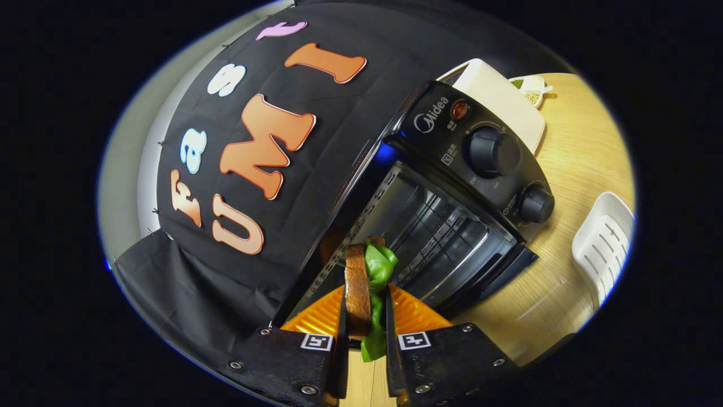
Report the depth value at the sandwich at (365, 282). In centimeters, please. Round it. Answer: The estimated depth of the sandwich at (365, 282) from the camera is 11 cm.
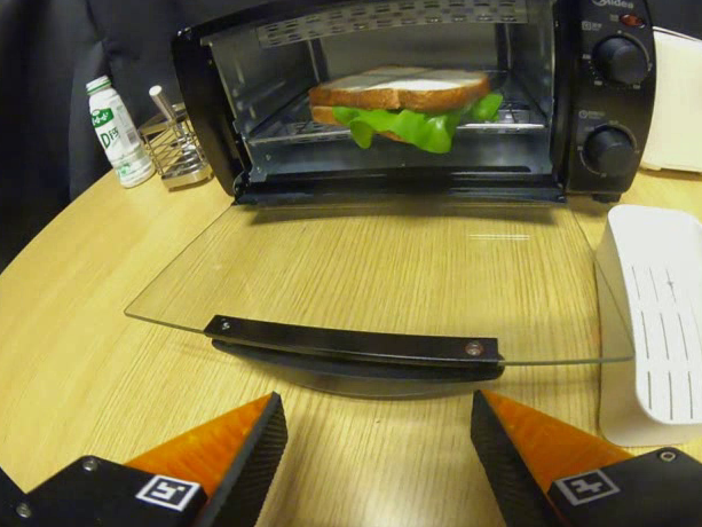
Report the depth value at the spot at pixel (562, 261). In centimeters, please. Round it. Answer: The estimated depth of the spot at pixel (562, 261) from the camera is 21 cm.
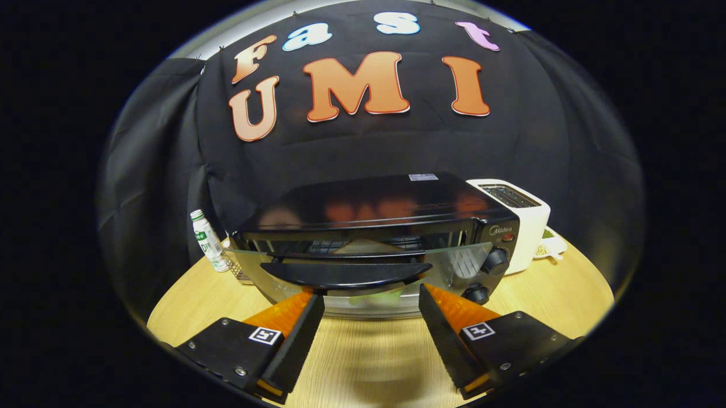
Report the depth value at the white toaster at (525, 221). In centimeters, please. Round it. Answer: The estimated depth of the white toaster at (525, 221) from the camera is 20 cm.
